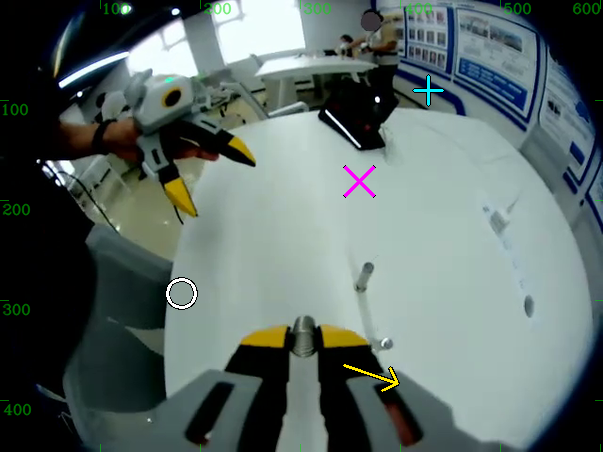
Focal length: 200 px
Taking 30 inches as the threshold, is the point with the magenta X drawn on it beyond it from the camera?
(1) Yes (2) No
2
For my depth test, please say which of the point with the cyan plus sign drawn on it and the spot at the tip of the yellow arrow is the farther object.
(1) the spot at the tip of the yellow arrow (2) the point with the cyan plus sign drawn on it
2
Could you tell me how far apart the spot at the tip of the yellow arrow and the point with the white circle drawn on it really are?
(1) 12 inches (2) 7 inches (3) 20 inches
1
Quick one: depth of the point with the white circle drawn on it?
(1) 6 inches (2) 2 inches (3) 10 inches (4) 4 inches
3
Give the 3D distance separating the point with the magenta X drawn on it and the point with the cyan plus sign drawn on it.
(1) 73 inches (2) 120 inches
2
